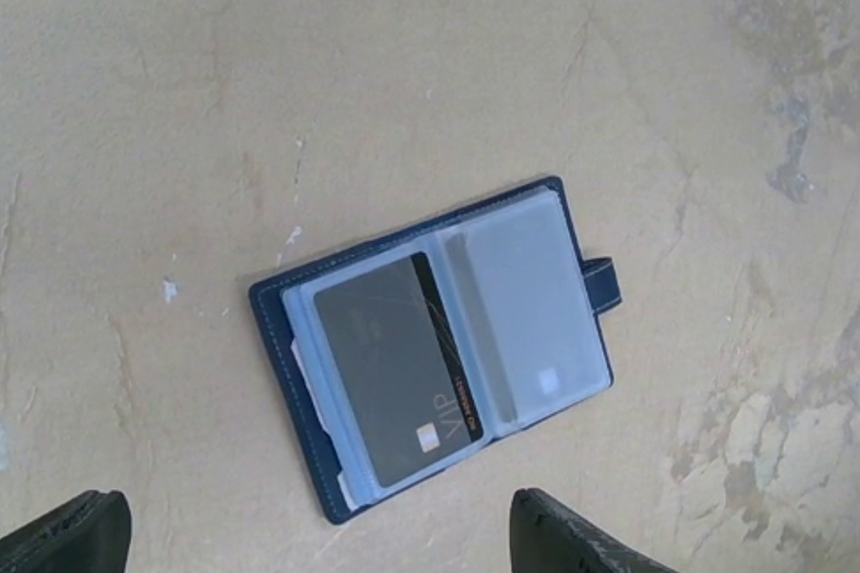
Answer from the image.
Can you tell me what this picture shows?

An open card holder with clear plastic sleeves and a dark card inside lies on a worn, beige surface, with two dark gripper fingers at the bottom edge.

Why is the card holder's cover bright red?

It isn't red; it's dark blue.

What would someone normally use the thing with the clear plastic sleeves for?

Storing and carrying cards.

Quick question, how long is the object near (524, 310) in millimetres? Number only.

92

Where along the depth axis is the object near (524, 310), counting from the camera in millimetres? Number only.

334

